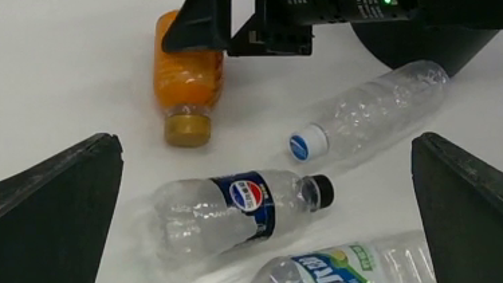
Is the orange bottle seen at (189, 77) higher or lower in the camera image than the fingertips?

In the camera image, the orange bottle seen at (189, 77) appears higher than the fingertips.

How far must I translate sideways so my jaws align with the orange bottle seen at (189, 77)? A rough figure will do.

It's 8 cm to the left.

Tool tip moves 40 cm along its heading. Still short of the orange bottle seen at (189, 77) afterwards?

nope

